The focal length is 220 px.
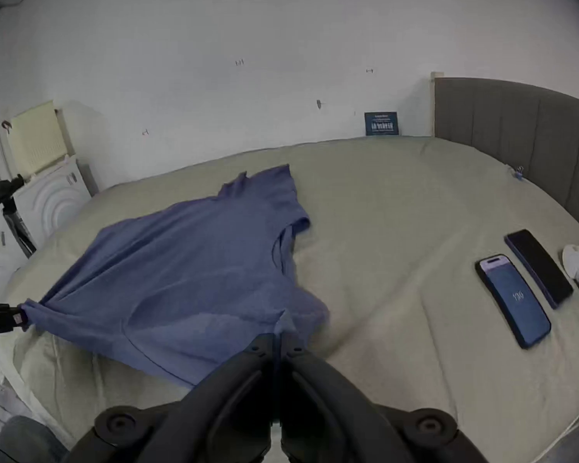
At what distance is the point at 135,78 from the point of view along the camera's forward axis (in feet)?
2.69

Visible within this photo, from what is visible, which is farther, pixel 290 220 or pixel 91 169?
pixel 91 169

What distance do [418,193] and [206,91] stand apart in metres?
1.05

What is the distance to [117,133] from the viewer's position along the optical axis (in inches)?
39.28

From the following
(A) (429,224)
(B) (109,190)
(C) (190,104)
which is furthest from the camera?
(B) (109,190)

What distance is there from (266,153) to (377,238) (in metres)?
0.76

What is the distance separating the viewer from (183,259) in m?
0.33

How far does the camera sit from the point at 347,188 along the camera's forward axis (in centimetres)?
47.8

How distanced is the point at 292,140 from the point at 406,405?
1.11 metres

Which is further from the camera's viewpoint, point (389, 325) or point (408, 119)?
point (408, 119)

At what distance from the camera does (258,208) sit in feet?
1.40

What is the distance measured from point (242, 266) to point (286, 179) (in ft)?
1.00

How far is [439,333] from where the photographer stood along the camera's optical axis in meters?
0.19

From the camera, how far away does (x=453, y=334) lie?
179mm

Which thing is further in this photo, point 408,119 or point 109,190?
point 109,190

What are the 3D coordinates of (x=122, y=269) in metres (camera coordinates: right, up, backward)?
(-0.304, -0.068, -0.322)

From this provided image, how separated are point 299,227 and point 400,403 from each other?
293 mm

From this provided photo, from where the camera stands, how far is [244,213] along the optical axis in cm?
41.8

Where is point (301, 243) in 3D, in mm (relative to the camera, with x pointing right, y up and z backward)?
(19, -19, -340)

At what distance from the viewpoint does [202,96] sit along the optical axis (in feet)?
3.03

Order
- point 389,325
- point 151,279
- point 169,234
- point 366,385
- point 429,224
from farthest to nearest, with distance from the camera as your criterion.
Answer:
point 169,234 > point 429,224 > point 151,279 > point 389,325 > point 366,385

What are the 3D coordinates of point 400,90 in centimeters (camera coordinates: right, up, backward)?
(56.3, 71.0, -87.1)

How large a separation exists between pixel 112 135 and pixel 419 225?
1.60 m
